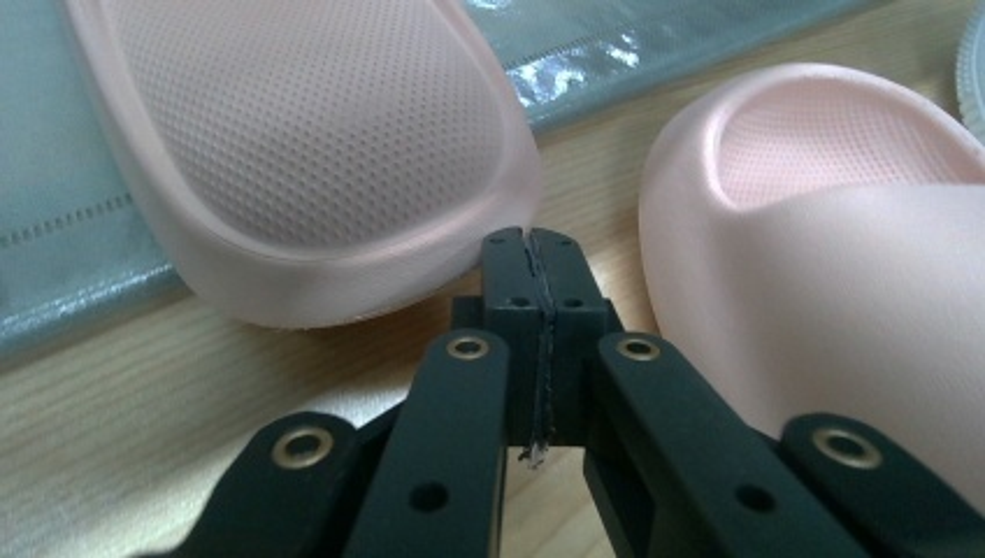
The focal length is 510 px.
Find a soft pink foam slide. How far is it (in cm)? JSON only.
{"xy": [811, 203], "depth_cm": 9.6}
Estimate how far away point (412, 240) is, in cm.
10.4
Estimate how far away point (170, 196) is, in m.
0.09
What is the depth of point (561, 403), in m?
0.08
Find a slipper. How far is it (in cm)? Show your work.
Location: (319, 133)
Endpoints: (119, 163), (537, 163)
Size in pixels = 537 - 119 = 418 px
True size ≈ 8.6 cm
Distance from the camera = focal length * true size / size in pixels = 510 * 8.6 / 418 = 10.5 cm
